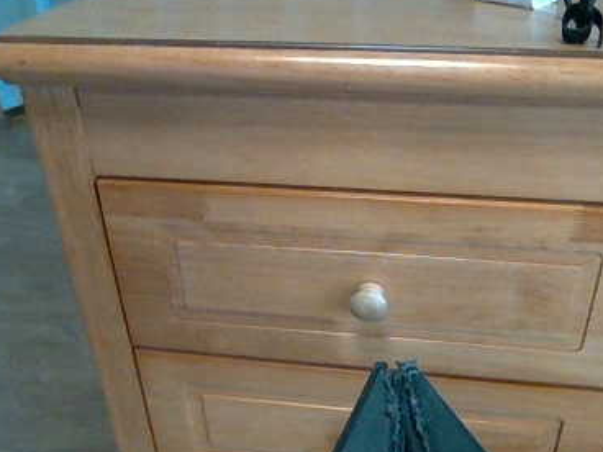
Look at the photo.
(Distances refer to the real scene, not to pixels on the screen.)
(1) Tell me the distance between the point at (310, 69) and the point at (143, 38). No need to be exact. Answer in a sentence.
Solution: It comes to 10 centimeters.
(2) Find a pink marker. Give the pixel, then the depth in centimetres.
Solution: This photo doesn't show any pink marker.
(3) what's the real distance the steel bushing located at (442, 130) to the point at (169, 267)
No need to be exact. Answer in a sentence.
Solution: I don't see any steel bushing in this image.
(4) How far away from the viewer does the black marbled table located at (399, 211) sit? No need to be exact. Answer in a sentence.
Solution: I can't find the black marbled table in this picture.
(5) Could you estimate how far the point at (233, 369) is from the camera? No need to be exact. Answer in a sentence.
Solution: I'd say 50 centimeters.
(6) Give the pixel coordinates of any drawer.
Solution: (369, 282)
